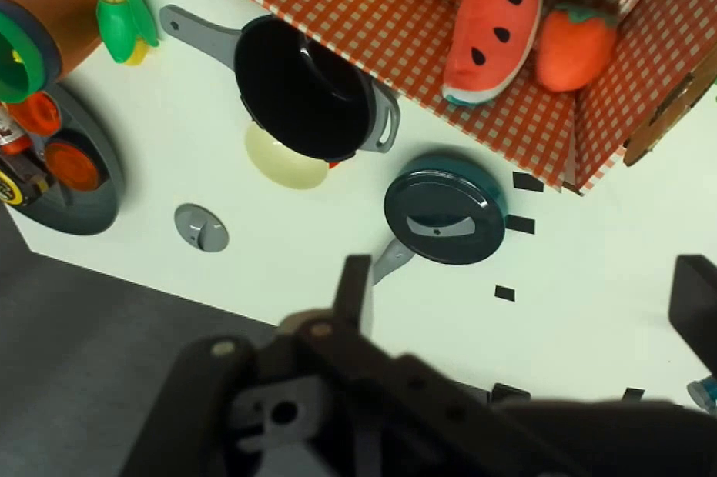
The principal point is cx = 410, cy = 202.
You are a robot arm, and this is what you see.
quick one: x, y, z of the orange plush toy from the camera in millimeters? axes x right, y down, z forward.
(105, -97, 359)
